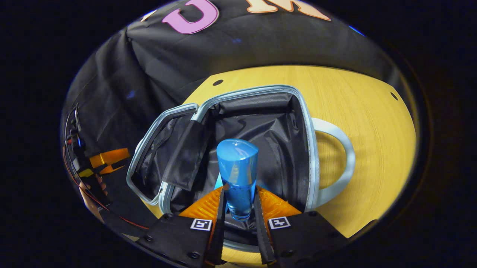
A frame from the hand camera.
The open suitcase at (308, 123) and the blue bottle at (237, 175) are 14 centimeters apart.
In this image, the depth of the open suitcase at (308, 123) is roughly 16 centimeters.
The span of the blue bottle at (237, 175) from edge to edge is 3 centimeters.
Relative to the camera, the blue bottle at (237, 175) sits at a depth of 9 centimeters.
